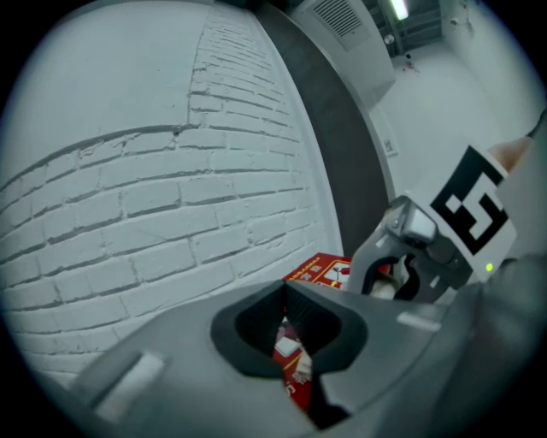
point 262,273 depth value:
0.318 metres
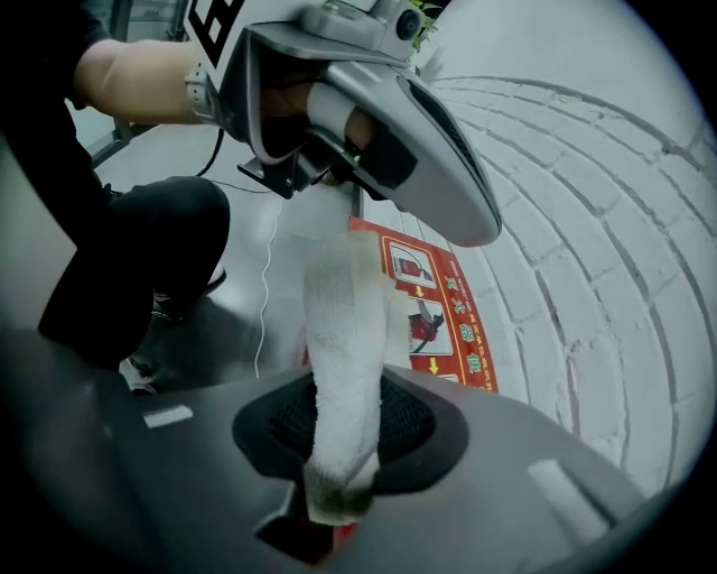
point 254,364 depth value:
0.573 metres
